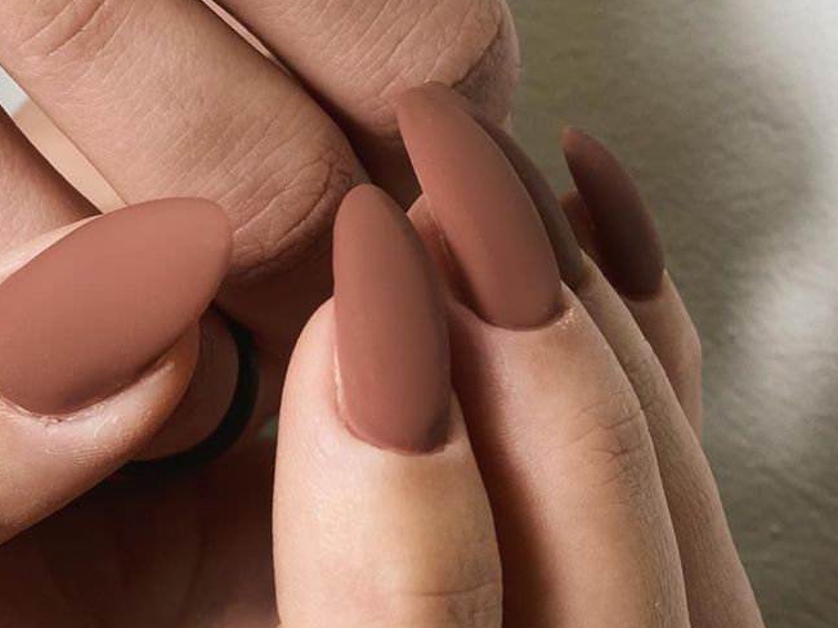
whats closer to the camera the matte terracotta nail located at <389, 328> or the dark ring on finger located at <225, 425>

the matte terracotta nail

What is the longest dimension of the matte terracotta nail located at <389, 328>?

2.1 cm

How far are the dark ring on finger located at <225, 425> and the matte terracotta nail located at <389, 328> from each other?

5.5 cm

